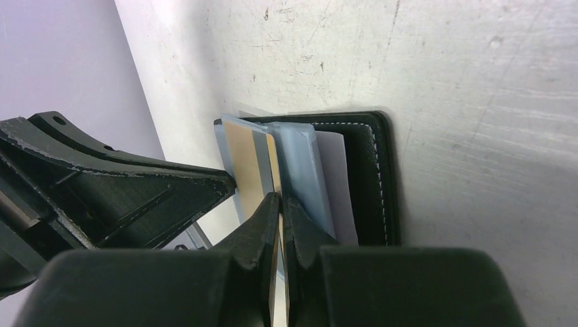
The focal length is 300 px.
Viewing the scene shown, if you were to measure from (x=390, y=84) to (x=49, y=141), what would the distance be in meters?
0.173

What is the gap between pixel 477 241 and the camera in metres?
0.074

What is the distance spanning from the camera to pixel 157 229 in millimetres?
179

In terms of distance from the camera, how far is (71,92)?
520 mm

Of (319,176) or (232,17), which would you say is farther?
(232,17)

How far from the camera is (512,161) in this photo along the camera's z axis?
61mm

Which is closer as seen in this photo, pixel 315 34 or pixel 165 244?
pixel 315 34

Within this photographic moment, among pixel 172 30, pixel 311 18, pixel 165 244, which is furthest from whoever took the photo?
pixel 172 30

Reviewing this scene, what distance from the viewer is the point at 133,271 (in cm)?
3.2

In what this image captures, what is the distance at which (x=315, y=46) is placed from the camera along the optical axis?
0.334 ft

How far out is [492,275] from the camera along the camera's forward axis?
0.107 feet

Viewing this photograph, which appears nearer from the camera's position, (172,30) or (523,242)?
(523,242)

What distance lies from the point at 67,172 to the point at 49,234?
0.033m

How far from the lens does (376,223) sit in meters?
0.098

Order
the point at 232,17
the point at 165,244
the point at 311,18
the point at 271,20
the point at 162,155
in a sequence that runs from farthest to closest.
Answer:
the point at 162,155 > the point at 165,244 > the point at 232,17 > the point at 271,20 > the point at 311,18

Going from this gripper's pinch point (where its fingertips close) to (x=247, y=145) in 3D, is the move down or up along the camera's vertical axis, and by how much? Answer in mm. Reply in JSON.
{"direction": "up", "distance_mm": 28}

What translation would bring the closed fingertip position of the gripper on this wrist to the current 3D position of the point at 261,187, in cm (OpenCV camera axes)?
(-1.1, -0.5, 1.2)

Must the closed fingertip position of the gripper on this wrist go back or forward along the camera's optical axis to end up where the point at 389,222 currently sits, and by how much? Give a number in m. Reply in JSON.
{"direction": "back", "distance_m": 0.056}

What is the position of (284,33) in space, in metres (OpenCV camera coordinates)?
(-0.001, -0.050, 0.114)

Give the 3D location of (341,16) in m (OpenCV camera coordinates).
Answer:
(0.016, -0.044, 0.087)

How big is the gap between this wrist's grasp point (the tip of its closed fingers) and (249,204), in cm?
4.2

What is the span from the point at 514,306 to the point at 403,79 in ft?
0.194

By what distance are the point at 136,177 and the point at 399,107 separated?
0.483ft

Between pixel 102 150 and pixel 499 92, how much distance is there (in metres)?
0.198

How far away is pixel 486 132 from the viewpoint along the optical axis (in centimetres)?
6.4

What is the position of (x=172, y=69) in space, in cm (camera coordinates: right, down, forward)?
(-11.1, -9.2, 28.8)
